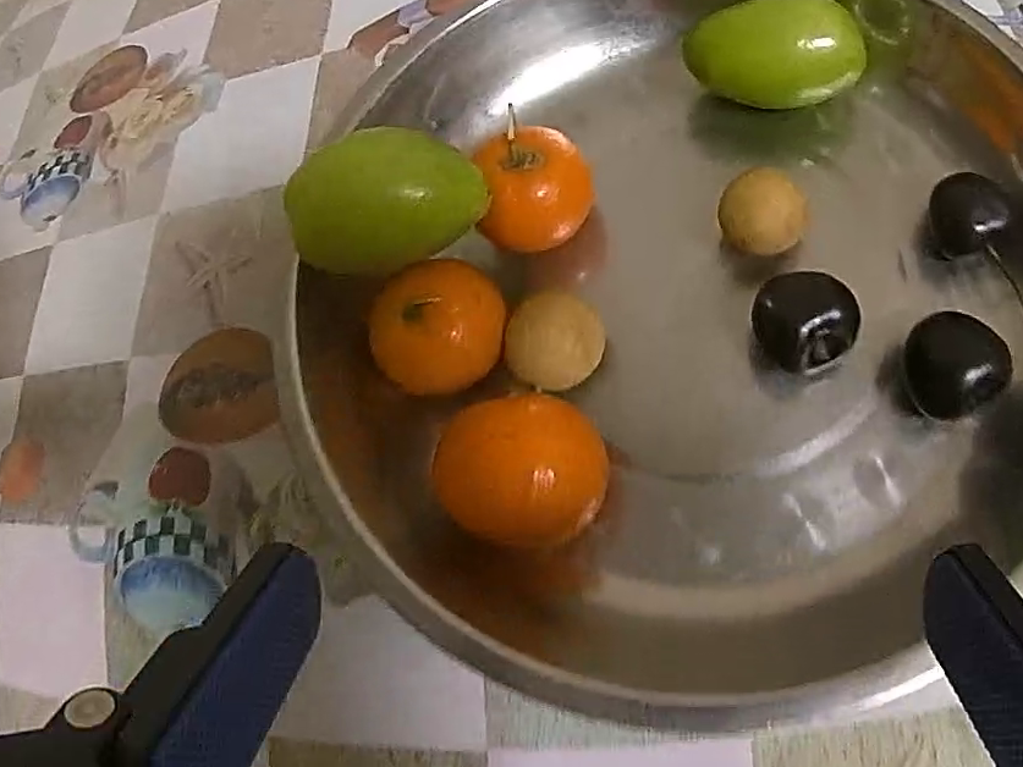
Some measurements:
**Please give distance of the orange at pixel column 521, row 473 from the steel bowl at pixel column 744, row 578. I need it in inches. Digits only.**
2.5

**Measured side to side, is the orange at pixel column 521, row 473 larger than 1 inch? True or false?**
true

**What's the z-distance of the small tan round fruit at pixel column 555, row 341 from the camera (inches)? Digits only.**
7.4

